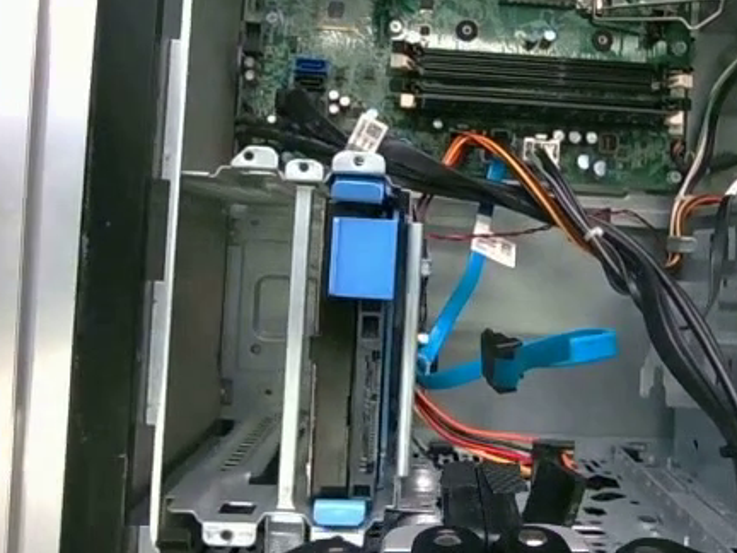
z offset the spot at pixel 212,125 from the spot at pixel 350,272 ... 0.098 m
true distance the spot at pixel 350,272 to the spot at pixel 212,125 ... 0.138 m
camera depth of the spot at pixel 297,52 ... 0.363 m
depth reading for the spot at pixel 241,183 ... 0.258 m
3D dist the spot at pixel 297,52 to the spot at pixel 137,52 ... 0.165 m
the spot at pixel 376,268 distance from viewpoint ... 0.225 m
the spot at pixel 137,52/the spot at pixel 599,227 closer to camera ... the spot at pixel 137,52
